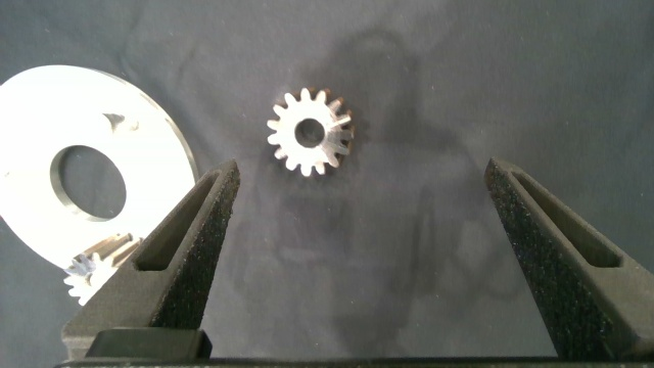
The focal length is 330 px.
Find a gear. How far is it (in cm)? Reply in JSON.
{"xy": [312, 136], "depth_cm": 18.7}
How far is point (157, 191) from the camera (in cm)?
19.8
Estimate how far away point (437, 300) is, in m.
0.21
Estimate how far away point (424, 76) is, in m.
0.17
